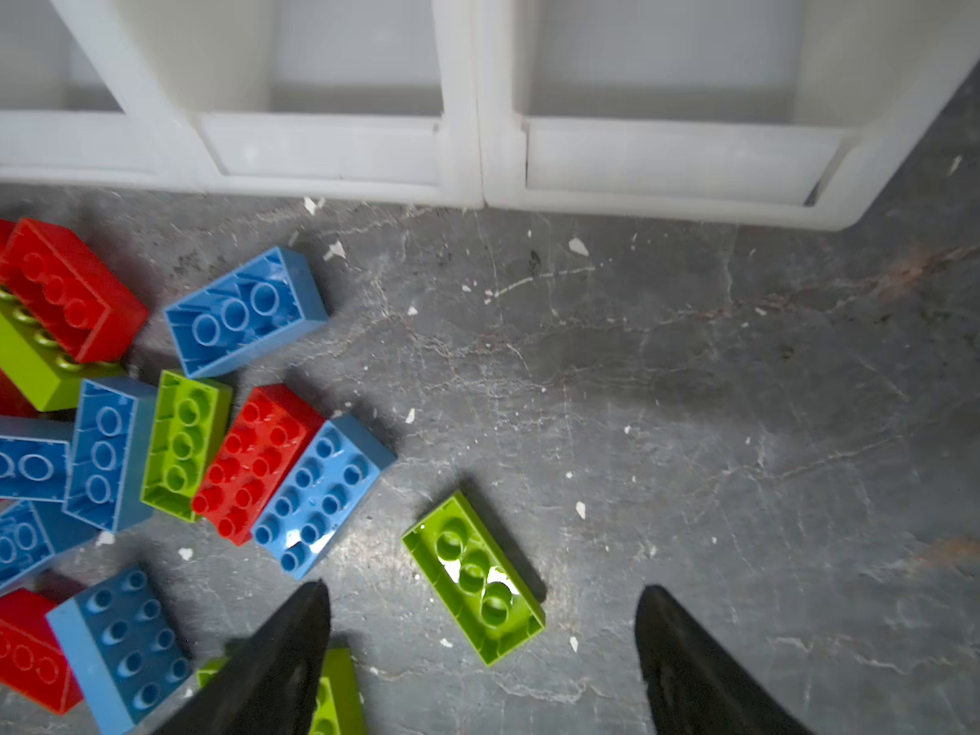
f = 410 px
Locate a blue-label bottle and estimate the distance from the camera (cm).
Not in this picture
